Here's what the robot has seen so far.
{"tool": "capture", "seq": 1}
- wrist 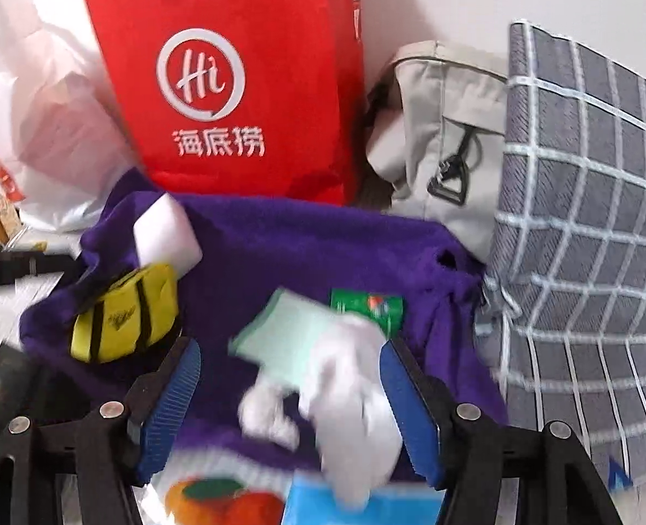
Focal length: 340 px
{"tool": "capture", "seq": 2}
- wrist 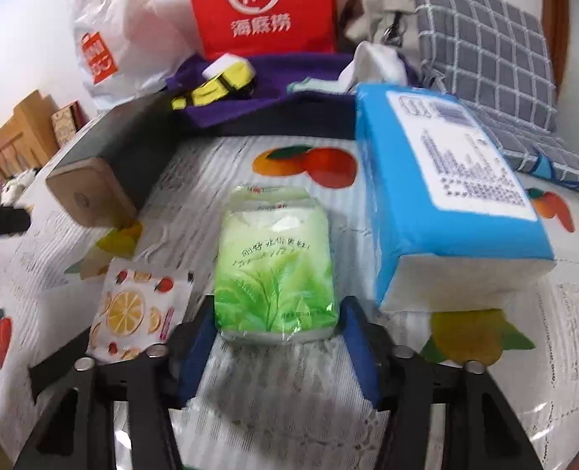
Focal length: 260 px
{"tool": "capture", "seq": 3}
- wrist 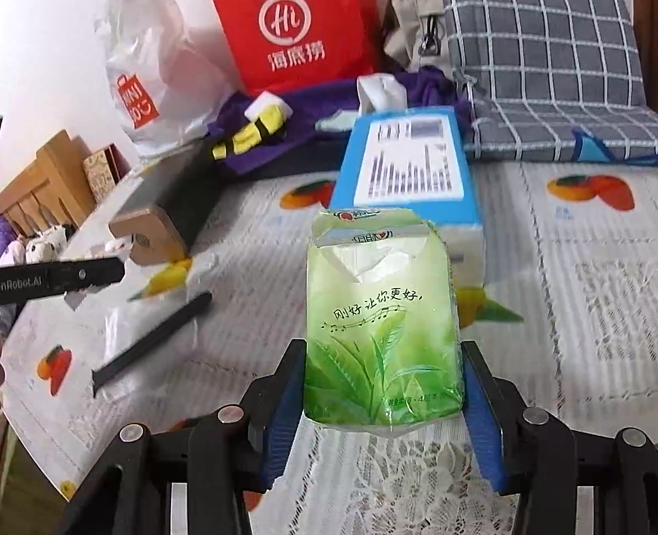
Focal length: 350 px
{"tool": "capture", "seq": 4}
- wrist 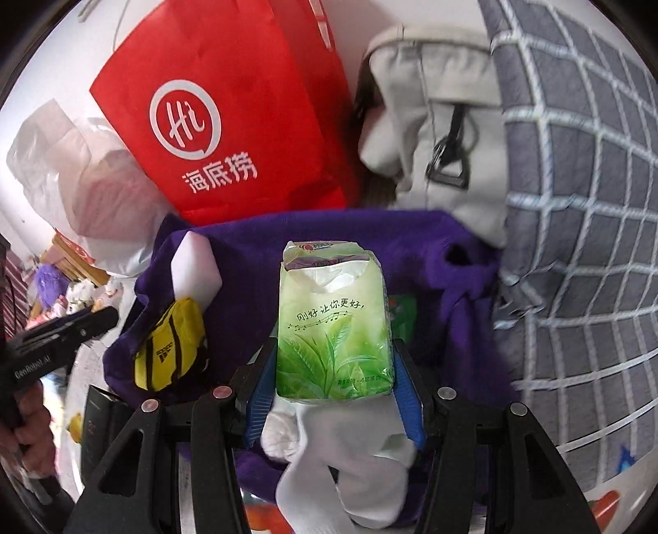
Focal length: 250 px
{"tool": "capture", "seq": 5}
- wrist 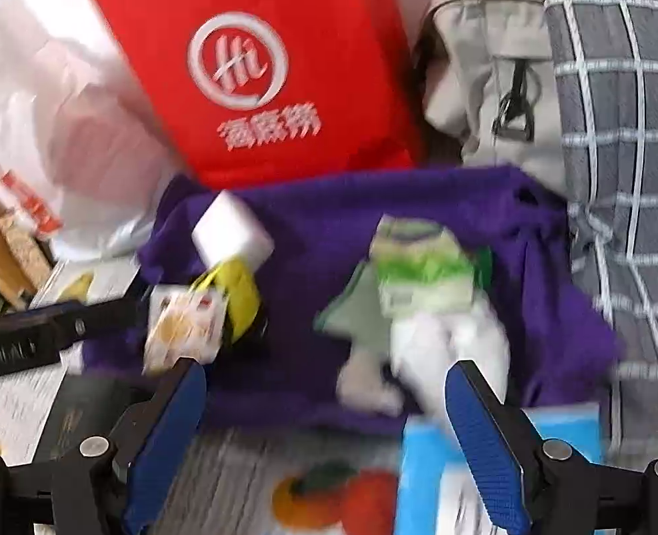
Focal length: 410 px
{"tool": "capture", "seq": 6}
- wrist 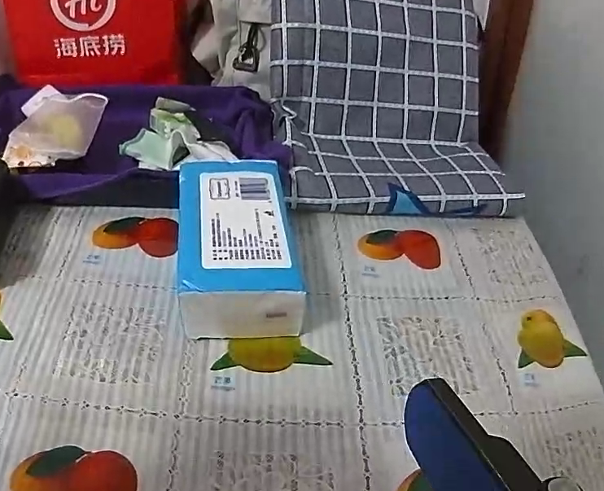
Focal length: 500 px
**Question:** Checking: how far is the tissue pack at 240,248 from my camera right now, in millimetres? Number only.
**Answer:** 364

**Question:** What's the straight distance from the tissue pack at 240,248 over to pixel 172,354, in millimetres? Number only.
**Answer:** 93

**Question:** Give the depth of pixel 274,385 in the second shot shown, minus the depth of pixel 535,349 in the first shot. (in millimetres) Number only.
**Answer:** -102

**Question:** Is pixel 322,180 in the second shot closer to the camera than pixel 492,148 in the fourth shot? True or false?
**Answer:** False

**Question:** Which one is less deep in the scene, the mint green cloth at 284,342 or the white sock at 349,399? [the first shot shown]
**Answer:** white sock

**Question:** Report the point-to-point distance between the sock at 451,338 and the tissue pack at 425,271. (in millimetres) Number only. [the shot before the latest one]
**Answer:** 67

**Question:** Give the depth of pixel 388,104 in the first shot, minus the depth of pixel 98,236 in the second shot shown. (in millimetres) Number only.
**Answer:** 113

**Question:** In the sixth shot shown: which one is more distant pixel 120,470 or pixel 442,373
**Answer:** pixel 442,373

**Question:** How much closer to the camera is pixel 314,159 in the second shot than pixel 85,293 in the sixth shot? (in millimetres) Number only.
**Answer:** 184

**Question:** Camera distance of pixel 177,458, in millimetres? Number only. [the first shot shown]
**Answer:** 182

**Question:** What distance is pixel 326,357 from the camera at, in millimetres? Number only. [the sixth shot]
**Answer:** 373

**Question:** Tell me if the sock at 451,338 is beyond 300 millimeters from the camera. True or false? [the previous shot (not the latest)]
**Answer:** False

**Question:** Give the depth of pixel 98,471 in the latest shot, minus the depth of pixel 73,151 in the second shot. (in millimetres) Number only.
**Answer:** 127

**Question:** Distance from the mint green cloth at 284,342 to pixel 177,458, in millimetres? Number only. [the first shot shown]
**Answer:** 111

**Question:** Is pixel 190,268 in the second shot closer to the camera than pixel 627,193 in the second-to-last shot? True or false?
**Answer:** True

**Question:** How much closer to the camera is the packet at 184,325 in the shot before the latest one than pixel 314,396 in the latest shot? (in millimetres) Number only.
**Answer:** 69

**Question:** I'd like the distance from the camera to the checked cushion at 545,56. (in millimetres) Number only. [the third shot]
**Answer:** 303

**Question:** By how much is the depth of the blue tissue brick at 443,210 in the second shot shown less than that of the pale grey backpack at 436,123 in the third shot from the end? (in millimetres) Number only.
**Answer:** 58

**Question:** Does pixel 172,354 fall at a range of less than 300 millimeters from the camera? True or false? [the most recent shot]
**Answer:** False

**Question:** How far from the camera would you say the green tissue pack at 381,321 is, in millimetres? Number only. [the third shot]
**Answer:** 107

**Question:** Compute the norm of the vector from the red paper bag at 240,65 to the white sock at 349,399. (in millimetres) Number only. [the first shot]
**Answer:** 237

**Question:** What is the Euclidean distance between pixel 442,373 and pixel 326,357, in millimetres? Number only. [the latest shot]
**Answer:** 93

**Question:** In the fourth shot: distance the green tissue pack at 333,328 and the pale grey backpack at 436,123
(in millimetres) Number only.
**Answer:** 154

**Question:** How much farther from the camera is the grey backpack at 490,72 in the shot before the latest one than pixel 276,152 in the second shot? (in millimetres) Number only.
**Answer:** 56

